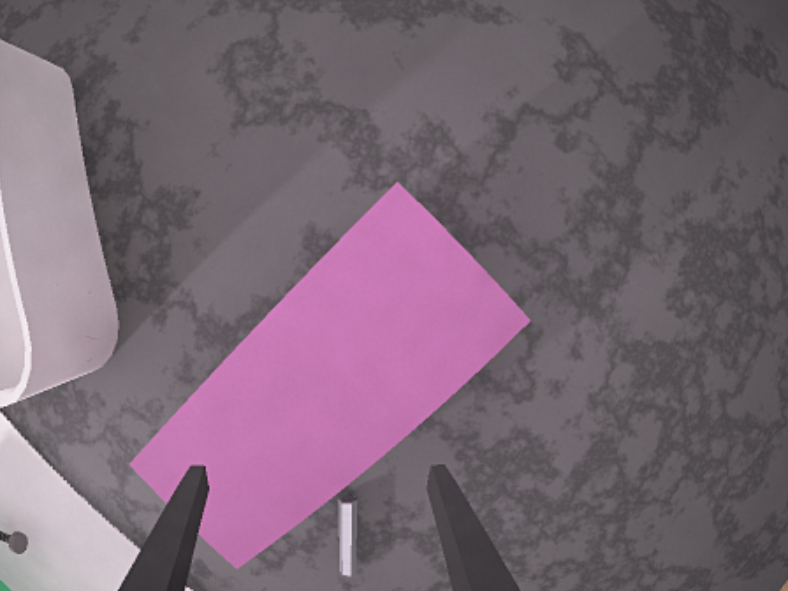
(1) Estimate the camera's range to the bolt.
a: 0.221 m
b: 0.087 m
c: 0.055 m
d: 0.139 m
Solution: a
(2) how far away is the block from the camera in this shot
a: 0.090 m
b: 0.212 m
c: 0.138 m
Solution: c
(3) How big is the gap between the gripper tips and the driver bit?
a: 0.085 m
b: 0.050 m
c: 0.146 m
d: 0.250 m
Solution: a
